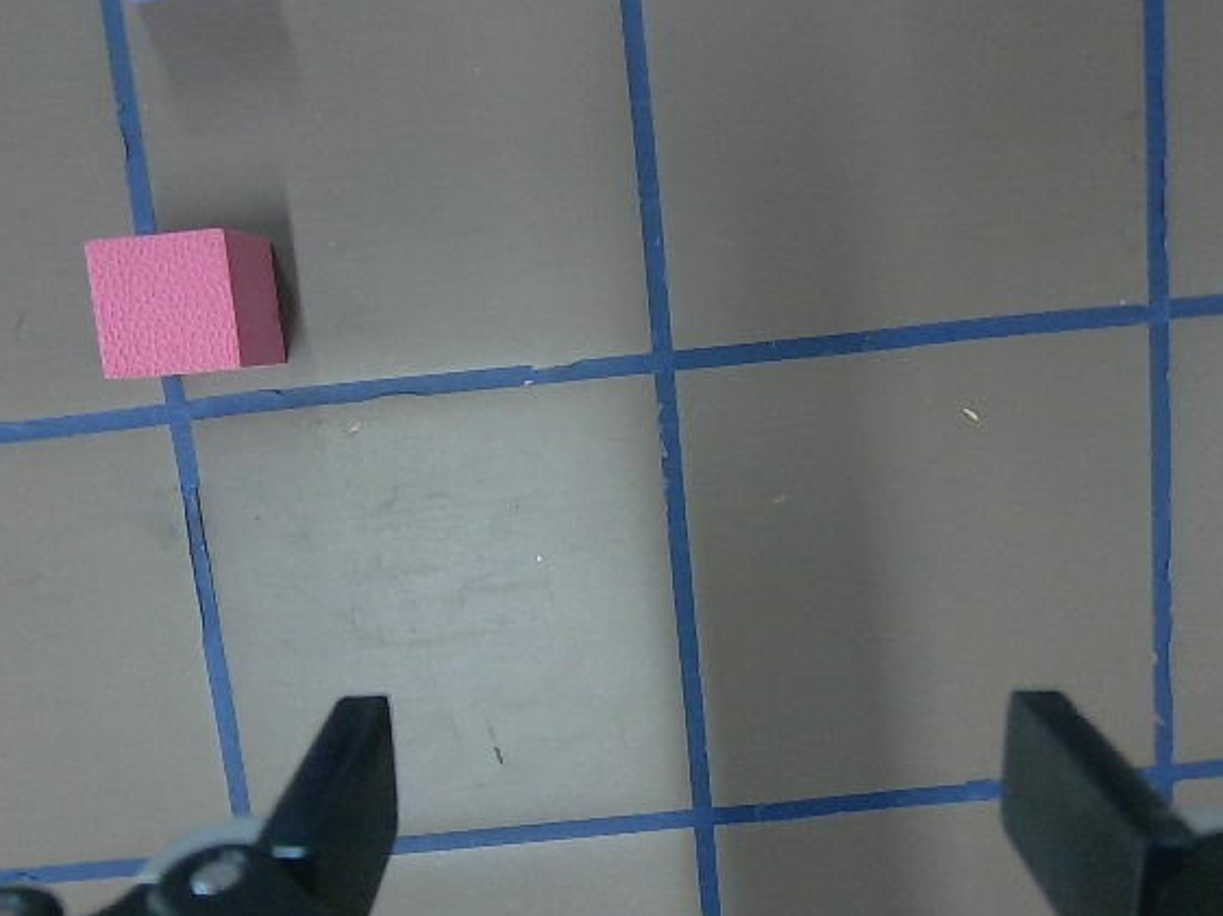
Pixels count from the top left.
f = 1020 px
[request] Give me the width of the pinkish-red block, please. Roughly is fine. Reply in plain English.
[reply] Roughly 3 in.
